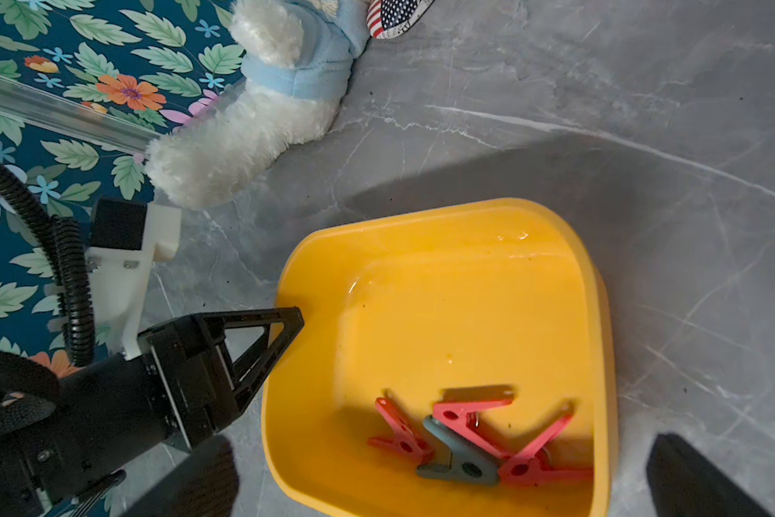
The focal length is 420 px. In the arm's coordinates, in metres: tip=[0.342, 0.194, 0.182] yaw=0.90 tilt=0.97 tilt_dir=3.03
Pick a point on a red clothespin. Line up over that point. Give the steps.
Red clothespin: pixel (411, 445)
Going straight down, the gripper lands at: (601, 414)
Error right in the picture ≈ -0.142 m
Error up in the picture ≈ -0.031 m
Picture right, in the arm's axes = (cos(yaw), sin(yaw)) = (cos(0.90), sin(0.90)) = (0.622, 0.783)
Picture up, in the arm's axes = (-sin(yaw), cos(yaw)) = (-0.783, 0.622)
Move = error right * picture right + error up * picture up = -0.142 * (0.622, 0.783) + (-0.031) * (-0.783, 0.622) = (-0.064, -0.130) m
Target = tip + move = (0.342, 0.194) + (-0.064, -0.130) = (0.278, 0.064) m
Length of the move = sqrt((-0.064)^2 + (-0.130)^2) = 0.145 m
Lined up before the move (within 0.02 m)? 0.145 >= 0.02, so no
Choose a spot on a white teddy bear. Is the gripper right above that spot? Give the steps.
White teddy bear: pixel (297, 27)
Going straight down, the gripper lands at: (601, 414)
Error right in the picture ≈ -0.184 m
Error up in the picture ≈ 0.248 m
Picture right, in the arm's axes = (cos(yaw), sin(yaw)) = (cos(0.90), sin(0.90)) = (0.622, 0.783)
Picture up, in the arm's axes = (-sin(yaw), cos(yaw)) = (-0.783, 0.622)
Move = error right * picture right + error up * picture up = -0.184 * (0.622, 0.783) + 0.248 * (-0.783, 0.622) = (-0.309, 0.010) m
Target = tip + move = (0.342, 0.194) + (-0.309, 0.010) = (0.033, 0.204) m
Length of the move = sqrt((-0.309)^2 + 0.010^2) = 0.309 m
Lined up (within 0.02 m)? 0.309 >= 0.02, so no
